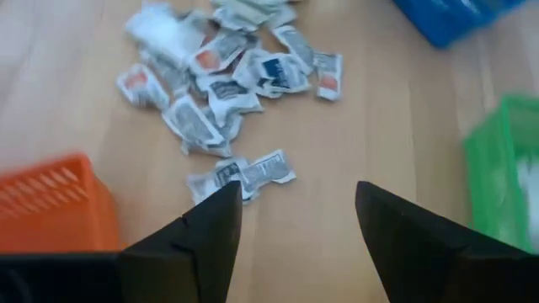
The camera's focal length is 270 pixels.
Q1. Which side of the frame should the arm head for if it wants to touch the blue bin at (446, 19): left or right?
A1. right

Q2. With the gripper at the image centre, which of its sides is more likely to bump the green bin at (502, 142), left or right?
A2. right

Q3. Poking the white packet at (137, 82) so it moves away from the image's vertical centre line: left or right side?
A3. right

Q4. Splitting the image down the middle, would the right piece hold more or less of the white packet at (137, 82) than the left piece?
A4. less

